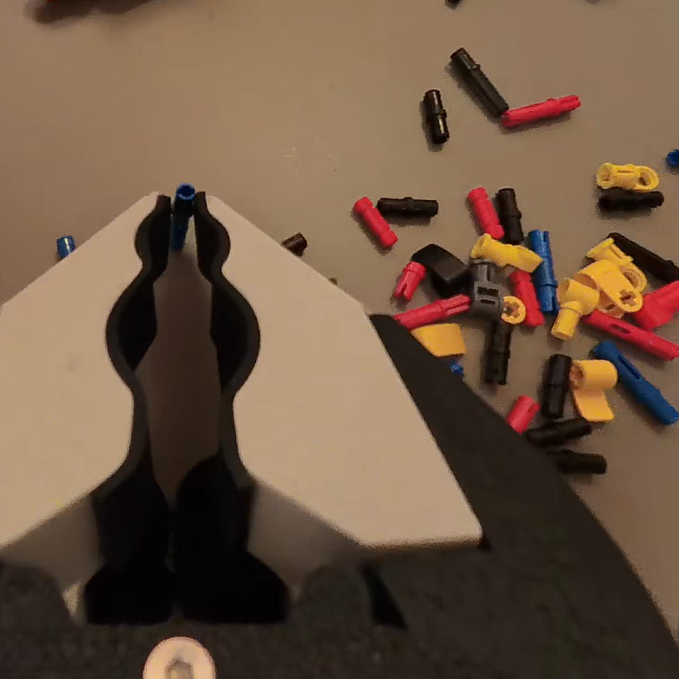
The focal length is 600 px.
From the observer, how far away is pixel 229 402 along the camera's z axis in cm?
8.1

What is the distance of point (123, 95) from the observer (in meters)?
0.162

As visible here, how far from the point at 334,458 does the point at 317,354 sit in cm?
1.8

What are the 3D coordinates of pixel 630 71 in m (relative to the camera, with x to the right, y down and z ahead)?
(0.088, -0.087, 0.210)

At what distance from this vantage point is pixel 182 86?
0.550 feet

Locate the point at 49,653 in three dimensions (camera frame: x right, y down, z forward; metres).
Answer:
(-0.025, 0.027, 0.050)

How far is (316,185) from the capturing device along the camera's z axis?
17.2 cm

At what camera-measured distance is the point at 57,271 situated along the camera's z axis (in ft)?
0.313

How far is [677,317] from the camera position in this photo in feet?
0.632

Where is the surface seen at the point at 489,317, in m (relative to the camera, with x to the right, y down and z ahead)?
(0.036, -0.007, 0.173)

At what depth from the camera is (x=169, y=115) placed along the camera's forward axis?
0.539 ft

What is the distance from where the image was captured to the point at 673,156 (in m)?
0.204

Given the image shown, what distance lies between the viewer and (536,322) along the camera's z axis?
0.176 metres
